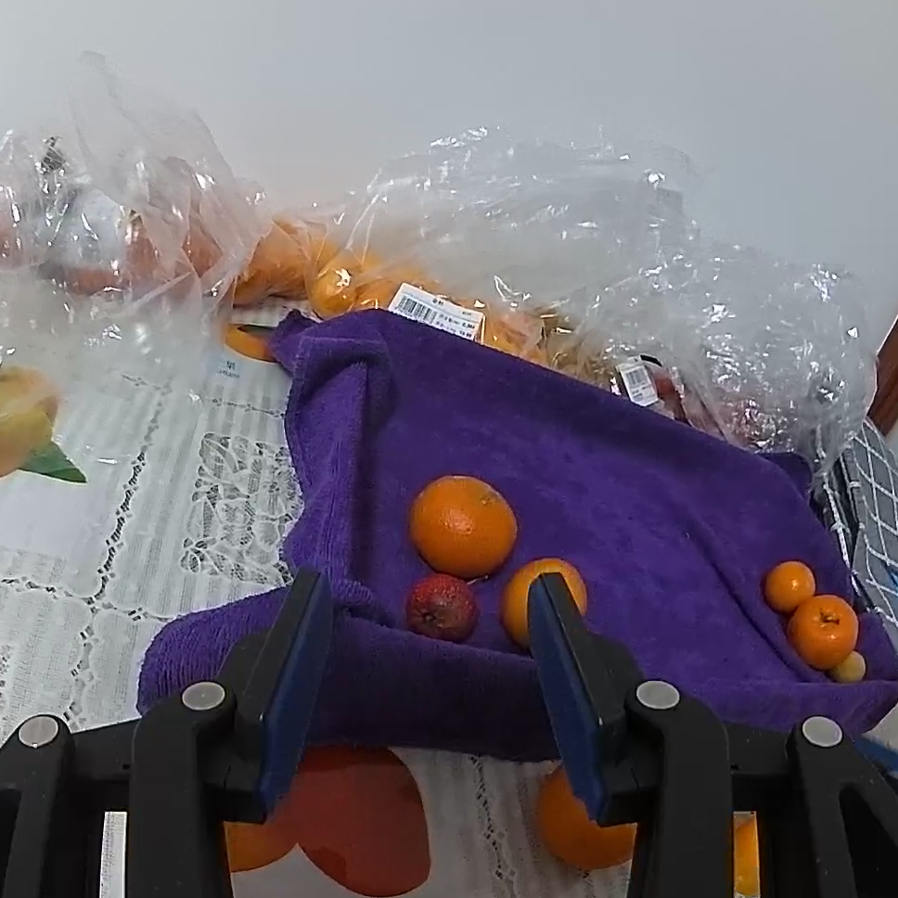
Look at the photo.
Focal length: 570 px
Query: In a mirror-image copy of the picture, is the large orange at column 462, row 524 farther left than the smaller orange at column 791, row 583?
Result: No
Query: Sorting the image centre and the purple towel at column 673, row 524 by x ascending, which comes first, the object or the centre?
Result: The centre
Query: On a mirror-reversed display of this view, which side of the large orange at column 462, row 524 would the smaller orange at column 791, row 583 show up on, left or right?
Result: Left
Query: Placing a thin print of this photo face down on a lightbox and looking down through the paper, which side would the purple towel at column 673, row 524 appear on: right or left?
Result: Left
